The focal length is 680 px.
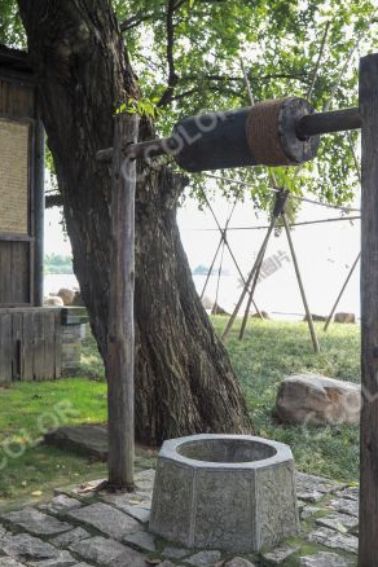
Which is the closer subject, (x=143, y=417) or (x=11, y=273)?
(x=143, y=417)

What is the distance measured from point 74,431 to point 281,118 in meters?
4.12

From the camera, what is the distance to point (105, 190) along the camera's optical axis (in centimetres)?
607

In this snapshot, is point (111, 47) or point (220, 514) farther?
point (111, 47)

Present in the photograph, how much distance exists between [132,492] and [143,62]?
10900 millimetres

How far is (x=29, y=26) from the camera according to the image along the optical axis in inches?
246

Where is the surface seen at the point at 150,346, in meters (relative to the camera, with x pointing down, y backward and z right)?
(0.58, -6.23, -0.35)

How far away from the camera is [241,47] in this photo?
12.9 metres

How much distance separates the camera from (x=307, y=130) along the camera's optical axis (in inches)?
147

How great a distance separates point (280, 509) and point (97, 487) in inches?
61.4

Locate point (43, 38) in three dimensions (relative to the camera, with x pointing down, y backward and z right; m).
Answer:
(-2.19, -6.09, -1.30)

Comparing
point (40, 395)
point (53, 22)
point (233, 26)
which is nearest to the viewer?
point (53, 22)

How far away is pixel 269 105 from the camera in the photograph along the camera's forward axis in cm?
374

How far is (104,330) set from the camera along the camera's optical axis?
630 centimetres

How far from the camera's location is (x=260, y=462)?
158 inches

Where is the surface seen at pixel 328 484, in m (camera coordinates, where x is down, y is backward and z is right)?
(1.57, -5.25, 1.09)

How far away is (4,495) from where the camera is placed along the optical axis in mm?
5289

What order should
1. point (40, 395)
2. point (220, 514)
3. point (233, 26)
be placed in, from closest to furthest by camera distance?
point (220, 514) → point (40, 395) → point (233, 26)

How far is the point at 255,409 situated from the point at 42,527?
436 cm

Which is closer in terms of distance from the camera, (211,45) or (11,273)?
(11,273)

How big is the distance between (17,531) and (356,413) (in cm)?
478

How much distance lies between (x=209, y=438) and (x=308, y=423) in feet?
11.0

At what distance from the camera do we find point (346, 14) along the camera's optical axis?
12238mm
